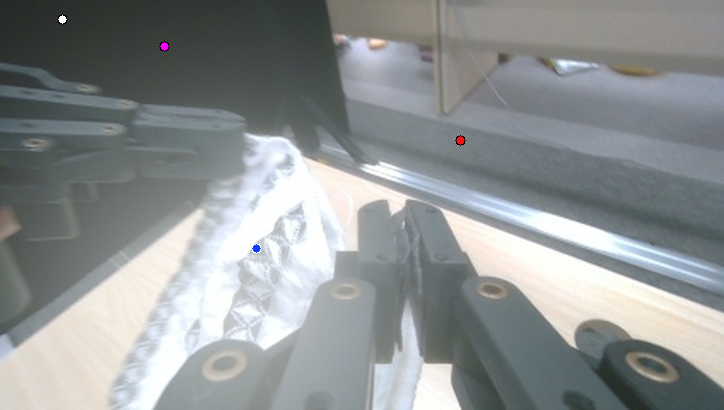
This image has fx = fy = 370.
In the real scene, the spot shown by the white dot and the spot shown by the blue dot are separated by 1.10 m, point to point.
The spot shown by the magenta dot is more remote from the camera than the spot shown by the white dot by 0.19 m.
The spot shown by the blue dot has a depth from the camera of 0.13 m.
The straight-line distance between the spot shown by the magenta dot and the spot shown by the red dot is 1.15 m.
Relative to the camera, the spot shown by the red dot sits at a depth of 1.61 m.
